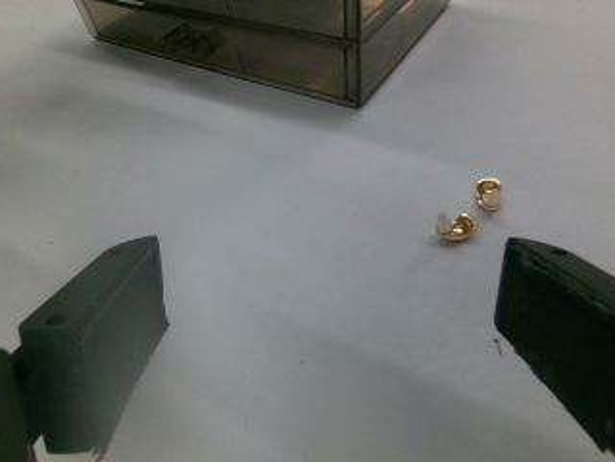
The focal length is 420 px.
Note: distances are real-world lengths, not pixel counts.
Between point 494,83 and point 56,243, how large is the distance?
234 millimetres

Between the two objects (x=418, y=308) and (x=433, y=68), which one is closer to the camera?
(x=418, y=308)

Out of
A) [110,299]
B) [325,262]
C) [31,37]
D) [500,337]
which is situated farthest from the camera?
[31,37]

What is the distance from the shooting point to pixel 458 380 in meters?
0.133

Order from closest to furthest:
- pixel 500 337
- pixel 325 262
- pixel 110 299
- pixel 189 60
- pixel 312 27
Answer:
pixel 110 299 < pixel 500 337 < pixel 325 262 < pixel 312 27 < pixel 189 60

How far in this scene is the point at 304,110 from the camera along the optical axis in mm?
228

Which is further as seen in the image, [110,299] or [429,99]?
[429,99]

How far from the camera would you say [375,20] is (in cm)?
19.8

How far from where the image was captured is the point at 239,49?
0.236 meters

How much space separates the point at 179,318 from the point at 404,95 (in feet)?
0.533

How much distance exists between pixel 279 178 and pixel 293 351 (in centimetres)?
8.6

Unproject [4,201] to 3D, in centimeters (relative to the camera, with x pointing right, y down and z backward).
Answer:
(-15.8, -1.6, -21.0)

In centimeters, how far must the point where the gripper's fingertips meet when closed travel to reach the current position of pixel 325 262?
5.3

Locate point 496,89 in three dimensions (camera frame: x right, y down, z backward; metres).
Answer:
(0.099, -0.074, -0.222)

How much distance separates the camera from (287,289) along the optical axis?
16.0 cm

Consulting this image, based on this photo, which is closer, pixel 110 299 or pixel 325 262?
pixel 110 299

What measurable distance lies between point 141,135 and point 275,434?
17.6 centimetres

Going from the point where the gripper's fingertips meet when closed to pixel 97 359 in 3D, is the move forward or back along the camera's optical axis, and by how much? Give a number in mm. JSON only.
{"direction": "back", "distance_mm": 48}

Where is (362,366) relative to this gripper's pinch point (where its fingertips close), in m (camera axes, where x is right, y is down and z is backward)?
(0.014, 0.038, -0.026)

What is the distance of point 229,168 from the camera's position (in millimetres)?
207

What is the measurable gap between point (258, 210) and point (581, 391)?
0.137 meters

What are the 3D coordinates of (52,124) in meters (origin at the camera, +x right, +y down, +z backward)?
(-0.157, -0.066, -0.250)

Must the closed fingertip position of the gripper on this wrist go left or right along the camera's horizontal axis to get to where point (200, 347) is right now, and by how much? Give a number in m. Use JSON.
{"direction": "left", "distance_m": 0.043}

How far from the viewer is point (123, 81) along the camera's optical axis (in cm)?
27.0

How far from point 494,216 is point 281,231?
8.7 centimetres

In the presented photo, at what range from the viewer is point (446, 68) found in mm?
239

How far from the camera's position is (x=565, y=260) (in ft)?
0.278
